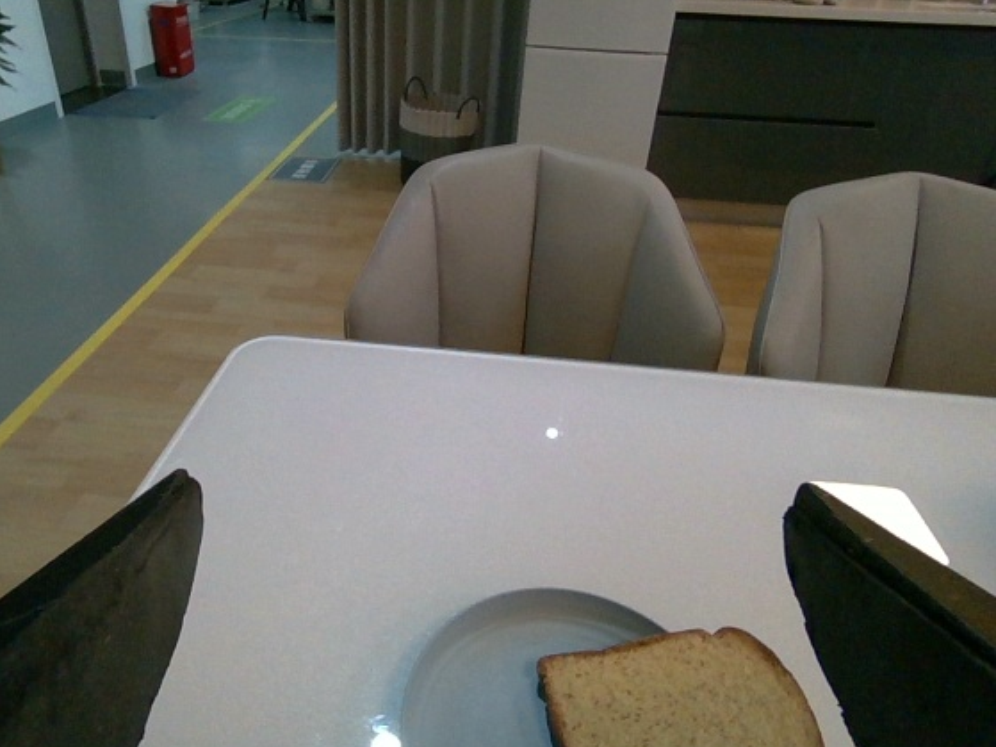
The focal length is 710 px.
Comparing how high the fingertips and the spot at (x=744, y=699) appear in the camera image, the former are higher.
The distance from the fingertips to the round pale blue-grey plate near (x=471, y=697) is 39.6 cm.
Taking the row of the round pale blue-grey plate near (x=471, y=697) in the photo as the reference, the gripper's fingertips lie above it.
